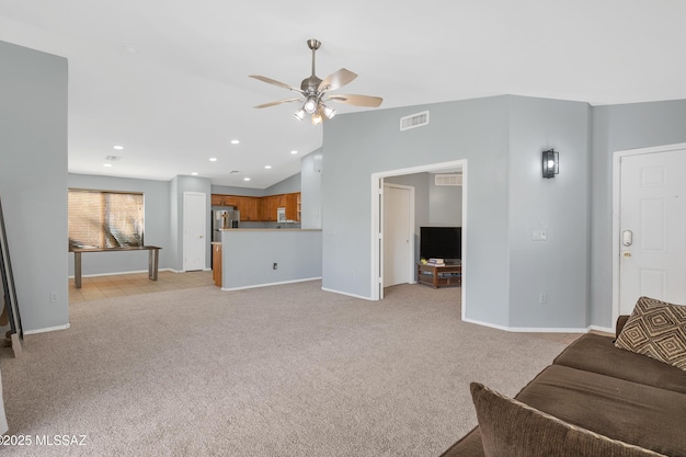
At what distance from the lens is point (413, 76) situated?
3738mm

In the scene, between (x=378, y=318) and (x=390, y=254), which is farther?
(x=390, y=254)

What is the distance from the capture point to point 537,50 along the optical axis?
285 centimetres

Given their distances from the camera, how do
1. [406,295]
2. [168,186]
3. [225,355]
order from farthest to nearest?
[168,186]
[406,295]
[225,355]

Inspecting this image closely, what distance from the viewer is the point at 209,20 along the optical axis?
2865mm

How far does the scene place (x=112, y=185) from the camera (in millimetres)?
8554

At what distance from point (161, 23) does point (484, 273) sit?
4.17 m

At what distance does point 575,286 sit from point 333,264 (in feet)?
11.7

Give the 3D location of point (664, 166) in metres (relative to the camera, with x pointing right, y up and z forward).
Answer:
(3.32, 0.64, 3.58)

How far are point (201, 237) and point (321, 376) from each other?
25.0 ft

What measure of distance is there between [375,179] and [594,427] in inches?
174

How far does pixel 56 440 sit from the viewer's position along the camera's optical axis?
6.24 ft

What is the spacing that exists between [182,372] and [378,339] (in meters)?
1.84

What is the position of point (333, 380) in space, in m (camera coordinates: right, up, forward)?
(-0.07, -1.15, 2.63)

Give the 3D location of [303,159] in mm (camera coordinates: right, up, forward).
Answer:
(-983, 1696, 8545)

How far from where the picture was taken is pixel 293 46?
3.26 metres

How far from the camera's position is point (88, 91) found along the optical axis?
4.46 meters

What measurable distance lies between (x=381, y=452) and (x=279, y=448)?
1.76 ft

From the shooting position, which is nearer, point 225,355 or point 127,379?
point 127,379

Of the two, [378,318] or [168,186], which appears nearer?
[378,318]

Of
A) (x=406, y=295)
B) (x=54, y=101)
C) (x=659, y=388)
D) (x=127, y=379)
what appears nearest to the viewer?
(x=659, y=388)

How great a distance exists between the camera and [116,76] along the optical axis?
4.17 meters

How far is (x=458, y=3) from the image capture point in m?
2.33
